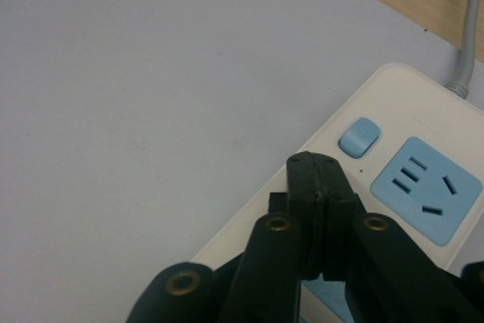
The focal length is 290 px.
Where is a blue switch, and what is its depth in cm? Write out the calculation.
Pixel: (359, 136)
Edge pixels: (349, 127), (369, 147)
Size in pixels = √((369 - 349)² + (147 - 127)²) = 28 px
Actual size ≈ 1.2 cm
Distance from the camera = focal length · actual size / size in pixels = 290 · 1.2 / 28 = 12.4 cm
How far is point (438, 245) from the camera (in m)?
0.104
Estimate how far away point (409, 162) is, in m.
0.117
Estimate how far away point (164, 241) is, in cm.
13.2
